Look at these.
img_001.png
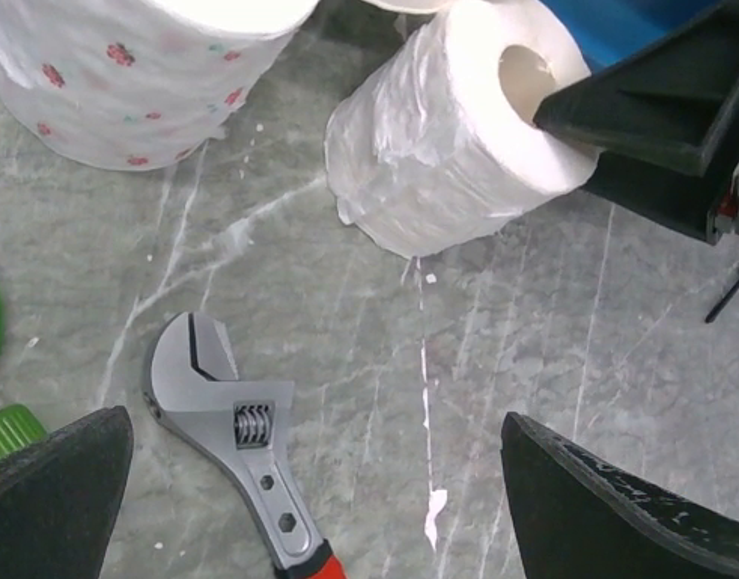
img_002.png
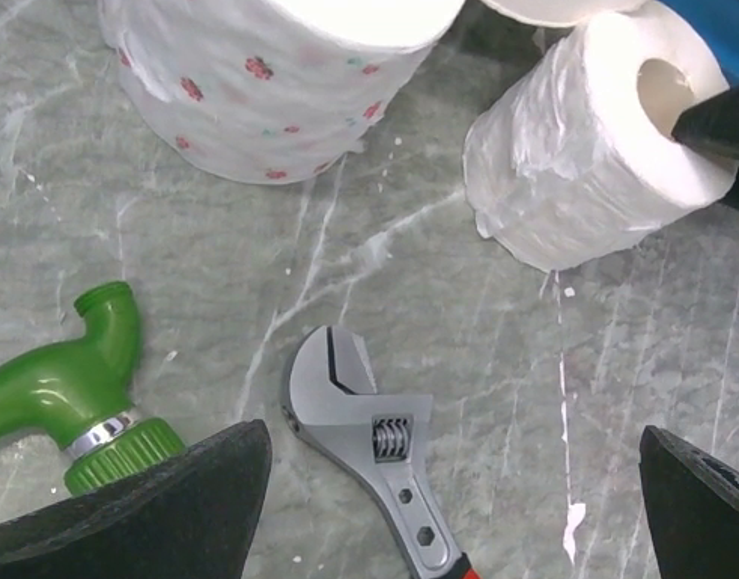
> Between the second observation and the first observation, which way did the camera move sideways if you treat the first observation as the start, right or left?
left
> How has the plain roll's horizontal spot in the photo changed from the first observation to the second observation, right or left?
right
